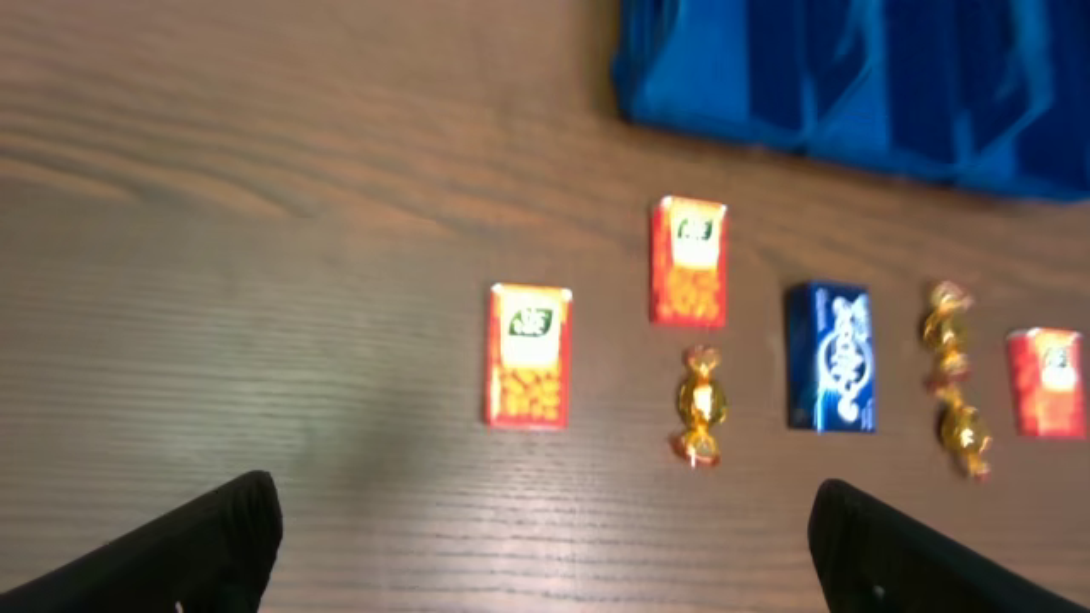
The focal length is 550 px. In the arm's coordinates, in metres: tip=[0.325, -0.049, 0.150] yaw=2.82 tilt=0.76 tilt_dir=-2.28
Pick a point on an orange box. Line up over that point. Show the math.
Orange box: pixel (528, 372)
Going straight down, the gripper lands at: (434, 463)
Offset right in the image ≈ 0.038 m
Offset up in the image ≈ 0.041 m
Image right, in the arm's axes = (cos(yaw), sin(yaw)) = (cos(2.82), sin(2.82)) = (-0.949, 0.316)
Image up, in the arm's axes = (-sin(yaw), cos(yaw)) = (-0.316, -0.949)
Move = offset right * image right + offset up * image up = 0.038 * (-0.949, 0.316) + 0.041 * (-0.316, -0.949) = (-0.049, -0.027) m
Goal = tip + move = (0.325, -0.049) + (-0.049, -0.027) = (0.276, -0.076) m
Distance to move = sqrt((-0.049)^2 + (-0.027)^2) = 0.056 m
Already lined up (within 0.02 m)? 0.056 >= 0.02, so no
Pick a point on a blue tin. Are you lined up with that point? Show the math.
Blue tin: pixel (830, 341)
Going straight down, the gripper lands at: (434, 463)
Offset right in the image ≈ 0.190 m
Offset up in the image ≈ 0.062 m
Image right, in the arm's axes = (cos(yaw), sin(yaw)) = (cos(2.82), sin(2.82)) = (-0.949, 0.316)
Image up, in the arm's axes = (-sin(yaw), cos(yaw)) = (-0.316, -0.949)
Move = offset right * image right + offset up * image up = 0.190 * (-0.949, 0.316) + 0.062 * (-0.316, -0.949) = (-0.200, 0.001) m
Goal = tip + move = (0.325, -0.049) + (-0.200, 0.001) = (0.125, -0.048) m
Distance to move = sqrt((-0.200)^2 + 0.001^2) = 0.200 m
Lined up (within 0.02 m)? 0.200 >= 0.02, so no
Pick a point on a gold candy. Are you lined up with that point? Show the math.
Gold candy: pixel (702, 399)
Going straight down, the gripper lands at: (434, 463)
Offset right in the image ≈ 0.125 m
Offset up in the image ≈ 0.032 m
Image right, in the arm's axes = (cos(yaw), sin(yaw)) = (cos(2.82), sin(2.82)) = (-0.949, 0.316)
Image up, in the arm's axes = (-sin(yaw), cos(yaw)) = (-0.316, -0.949)
Move = offset right * image right + offset up * image up = 0.125 * (-0.949, 0.316) + 0.032 * (-0.316, -0.949) = (-0.129, 0.009) m
Goal = tip + move = (0.325, -0.049) + (-0.129, 0.009) = (0.196, -0.040) m
Distance to move = sqrt((-0.129)^2 + 0.009^2) = 0.129 m
Lined up (within 0.02 m)? 0.129 >= 0.02, so no
